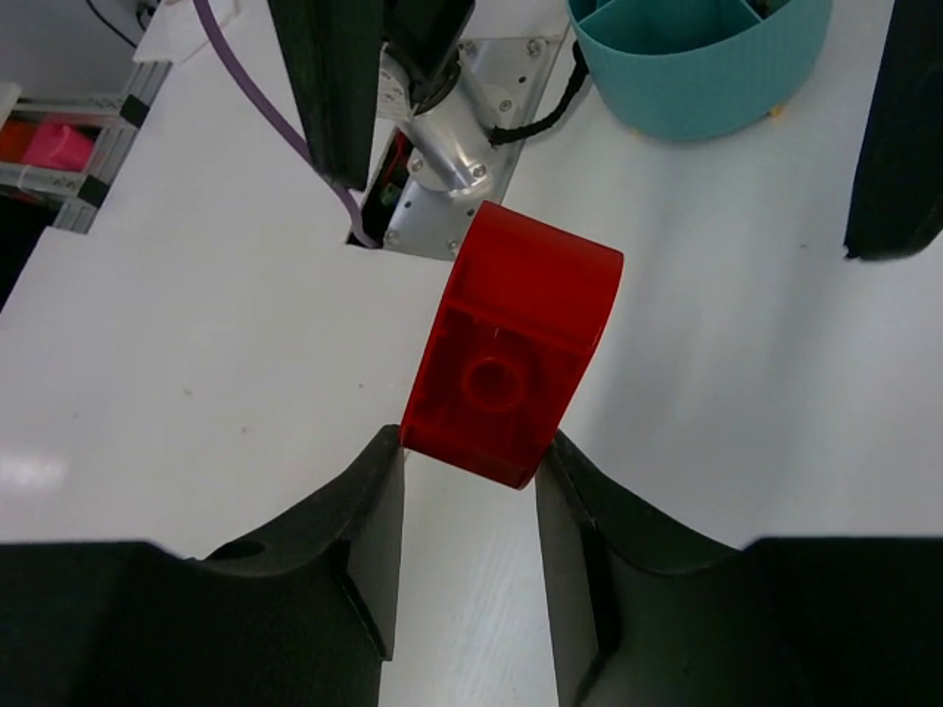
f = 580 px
(1) Is the small red plastic lego brick near 532,287 over 4.5 cm across? (yes/no)
Solution: no
(2) is the small red plastic lego brick near 532,287 farther from the camera than the teal bowl near 685,69 or closer? one word please
Solution: closer
(3) To put the teal bowl near 685,69 where the small red plastic lego brick near 532,287 is, should it go right or left in the photo?
Solution: left
(4) Picture-wise, does getting the small red plastic lego brick near 532,287 to the teal bowl near 685,69 require moving it down or up?
Solution: up
